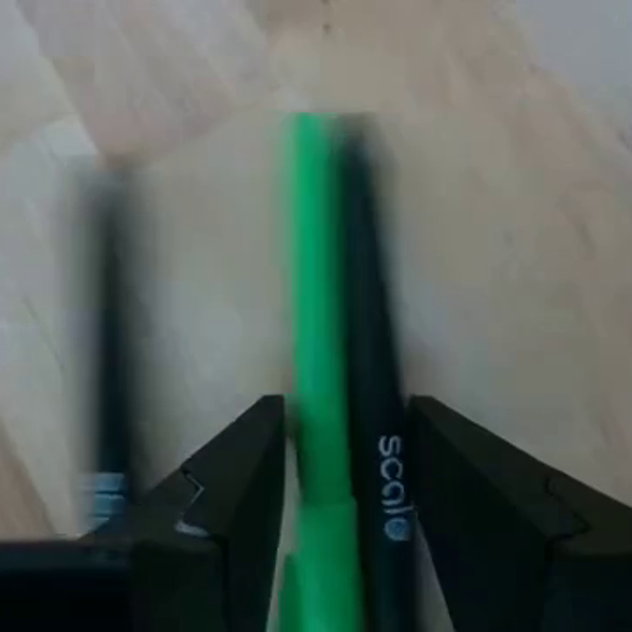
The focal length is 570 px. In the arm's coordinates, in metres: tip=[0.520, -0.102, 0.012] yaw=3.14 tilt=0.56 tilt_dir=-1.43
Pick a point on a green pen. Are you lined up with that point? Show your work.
Green pen: pixel (320, 594)
Where the gripper would land: (348, 421)
Gap right in the picture ~ -0.005 m
Gap up in the picture ~ -0.028 m
Picture right, in the arm's axes = (cos(yaw), sin(yaw)) = (cos(3.14), sin(3.14)) = (-1.000, 0.002)
Picture up, in the arm's axes = (-sin(yaw), cos(yaw)) = (-0.002, -1.000)
Move = gap right * picture right + gap up * picture up = -0.005 * (-1.000, 0.002) + (-0.028) * (-0.002, -1.000) = (0.005, 0.028) m
New position = tip + move = (0.520, -0.102) + (0.005, 0.028) = (0.525, -0.074) m
Length of the move = sqrt(0.005**2 + 0.028**2) = 0.028 m
Lined up (within 0.02 m)? 0.028 >= 0.02, so no
